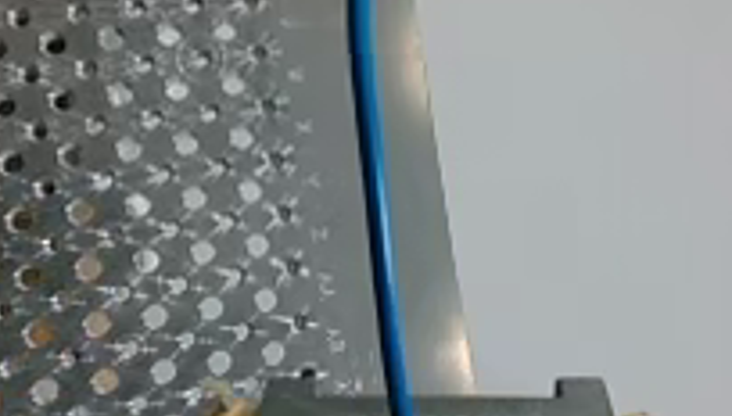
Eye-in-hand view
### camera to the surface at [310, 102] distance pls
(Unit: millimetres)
405

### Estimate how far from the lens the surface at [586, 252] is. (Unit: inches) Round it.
43

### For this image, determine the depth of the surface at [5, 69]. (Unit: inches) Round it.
15

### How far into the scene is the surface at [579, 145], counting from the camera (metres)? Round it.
1.11

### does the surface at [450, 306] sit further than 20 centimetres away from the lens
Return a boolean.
true

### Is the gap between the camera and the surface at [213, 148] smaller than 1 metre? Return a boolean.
true

